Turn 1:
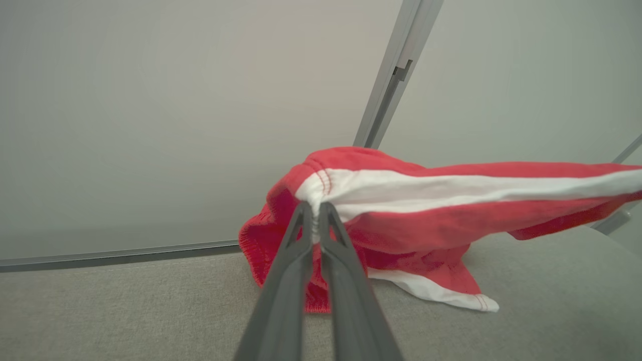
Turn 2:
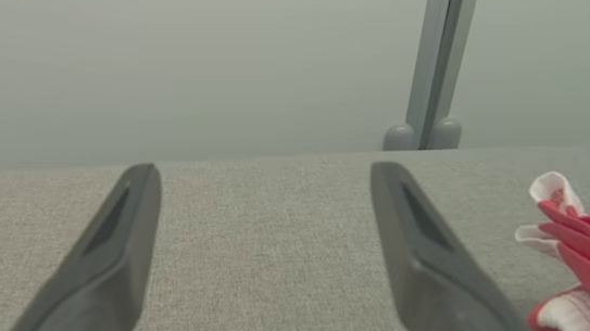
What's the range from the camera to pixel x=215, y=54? 0.625 m.
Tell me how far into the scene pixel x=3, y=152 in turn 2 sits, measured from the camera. 0.639 m.
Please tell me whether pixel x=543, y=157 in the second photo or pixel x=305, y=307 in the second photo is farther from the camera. Pixel x=543, y=157 in the second photo.
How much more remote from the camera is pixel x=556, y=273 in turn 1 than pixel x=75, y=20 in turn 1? 0.062 m.
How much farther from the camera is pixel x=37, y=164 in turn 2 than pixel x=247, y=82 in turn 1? 0.299 m.
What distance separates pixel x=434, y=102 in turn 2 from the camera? 0.735 m.
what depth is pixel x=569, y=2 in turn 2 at 0.680 m.
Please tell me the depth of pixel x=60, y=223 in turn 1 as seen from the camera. 0.400 m.
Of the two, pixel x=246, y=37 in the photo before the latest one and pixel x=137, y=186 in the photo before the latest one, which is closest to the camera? Pixel x=246, y=37 in the photo before the latest one.
